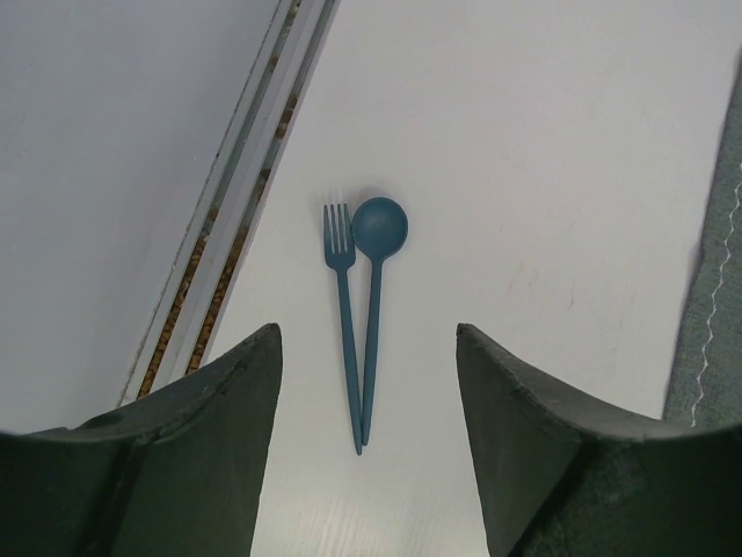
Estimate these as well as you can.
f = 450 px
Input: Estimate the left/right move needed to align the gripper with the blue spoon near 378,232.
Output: 6 millimeters to the right.
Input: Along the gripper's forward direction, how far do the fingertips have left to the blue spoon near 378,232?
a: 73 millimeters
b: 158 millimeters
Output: b
